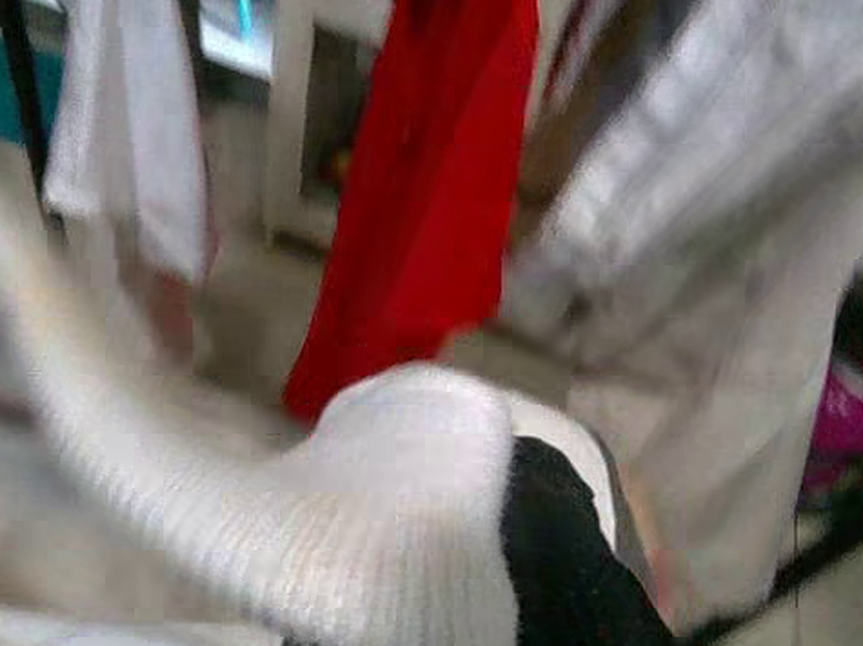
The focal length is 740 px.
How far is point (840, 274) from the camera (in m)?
0.390
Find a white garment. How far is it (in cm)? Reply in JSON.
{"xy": [684, 269], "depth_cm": 47.3}
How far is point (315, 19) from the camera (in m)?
1.039
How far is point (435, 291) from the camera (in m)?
0.434
